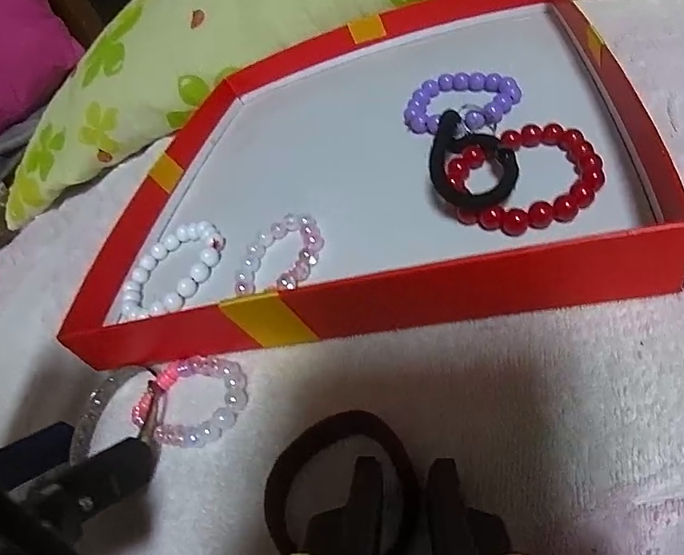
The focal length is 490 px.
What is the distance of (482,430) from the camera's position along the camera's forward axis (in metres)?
0.129

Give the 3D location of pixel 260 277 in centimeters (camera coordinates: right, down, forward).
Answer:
(-3.6, 0.0, 21.5)

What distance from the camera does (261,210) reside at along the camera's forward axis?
9.95 inches

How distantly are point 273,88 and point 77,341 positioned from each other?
10.17 inches

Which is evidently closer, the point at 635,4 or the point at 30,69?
the point at 635,4

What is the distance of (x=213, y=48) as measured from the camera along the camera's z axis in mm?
388

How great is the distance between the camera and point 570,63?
0.235 m

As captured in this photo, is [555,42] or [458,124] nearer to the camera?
[458,124]

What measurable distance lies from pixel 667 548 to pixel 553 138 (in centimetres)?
16.1

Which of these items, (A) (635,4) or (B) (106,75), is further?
(B) (106,75)

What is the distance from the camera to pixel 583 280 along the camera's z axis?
0.132m

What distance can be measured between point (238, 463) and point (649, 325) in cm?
14.2

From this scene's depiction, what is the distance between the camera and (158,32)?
0.413 meters

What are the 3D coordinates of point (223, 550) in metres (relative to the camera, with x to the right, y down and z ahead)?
(-0.041, 0.087, 0.139)

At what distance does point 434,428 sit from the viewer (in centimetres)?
13.6

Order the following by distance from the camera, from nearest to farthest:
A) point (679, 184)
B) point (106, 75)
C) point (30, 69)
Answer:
point (679, 184)
point (106, 75)
point (30, 69)

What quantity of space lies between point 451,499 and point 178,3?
19.03 inches

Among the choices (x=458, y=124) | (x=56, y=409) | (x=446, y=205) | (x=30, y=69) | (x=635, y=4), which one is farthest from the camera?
(x=30, y=69)

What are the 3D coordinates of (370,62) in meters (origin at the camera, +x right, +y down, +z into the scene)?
(0.016, -0.155, 0.330)

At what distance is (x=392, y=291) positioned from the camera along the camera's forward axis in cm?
14.9

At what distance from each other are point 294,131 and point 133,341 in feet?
0.547

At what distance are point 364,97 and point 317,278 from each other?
0.493 ft

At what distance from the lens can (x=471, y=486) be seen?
0.394ft
